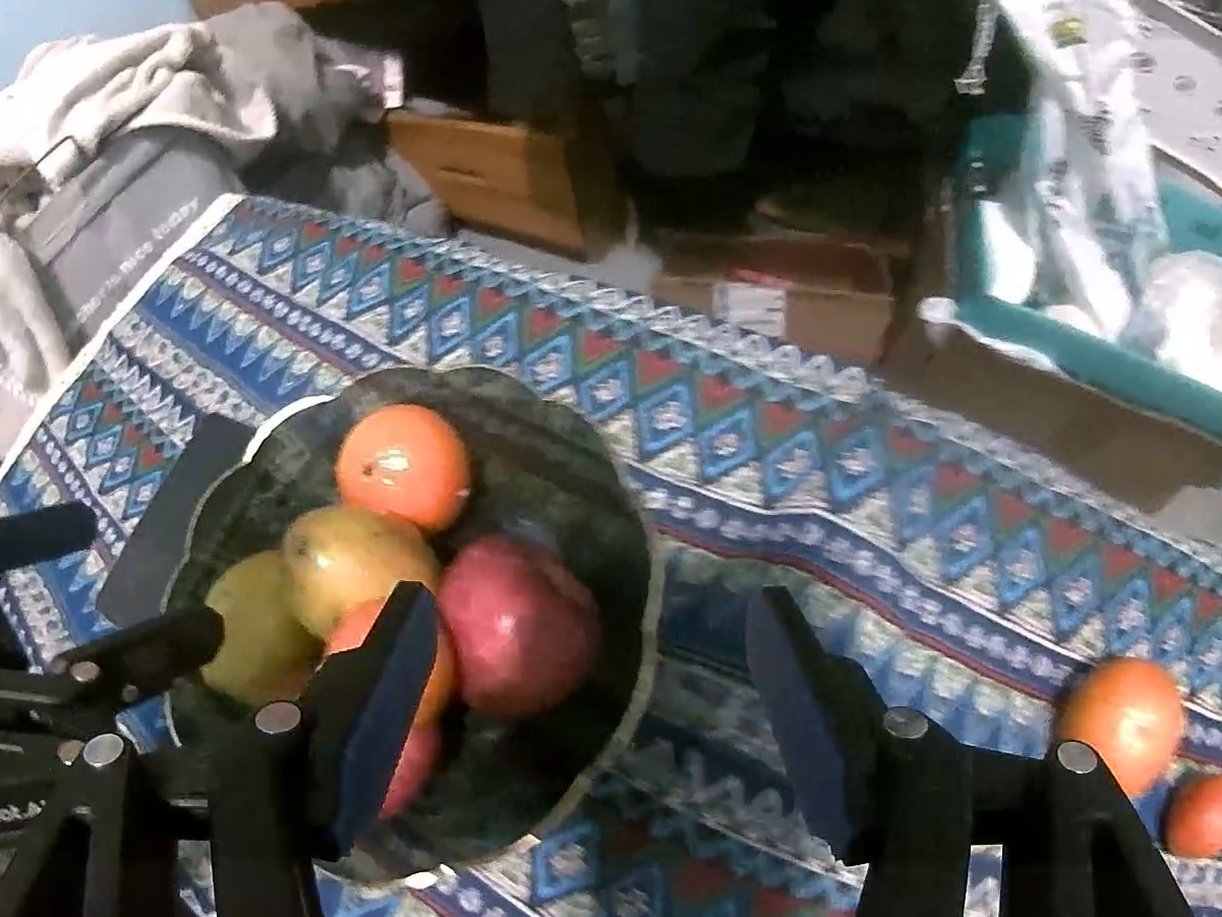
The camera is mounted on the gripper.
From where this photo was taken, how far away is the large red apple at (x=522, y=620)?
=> The camera is 8.7 inches from the large red apple at (x=522, y=620).
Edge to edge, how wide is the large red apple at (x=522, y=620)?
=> 2.2 inches wide.
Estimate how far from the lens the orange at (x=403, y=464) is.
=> It's roughly 11.0 inches from the lens.
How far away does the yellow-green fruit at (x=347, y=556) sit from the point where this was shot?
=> About 8.8 inches.
